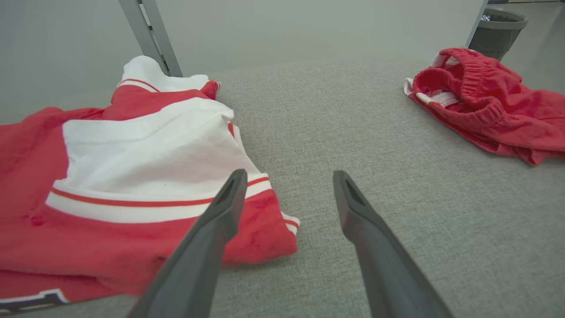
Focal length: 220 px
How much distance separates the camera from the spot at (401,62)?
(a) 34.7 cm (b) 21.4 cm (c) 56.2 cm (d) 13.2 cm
a
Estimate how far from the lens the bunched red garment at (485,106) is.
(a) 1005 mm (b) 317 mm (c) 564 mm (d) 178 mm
d
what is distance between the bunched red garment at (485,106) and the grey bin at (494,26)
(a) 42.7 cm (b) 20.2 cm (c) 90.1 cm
c
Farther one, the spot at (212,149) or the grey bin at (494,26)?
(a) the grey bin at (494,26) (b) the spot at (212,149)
a
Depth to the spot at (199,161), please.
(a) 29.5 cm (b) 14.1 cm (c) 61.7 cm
b
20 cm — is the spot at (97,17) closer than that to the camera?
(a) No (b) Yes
a
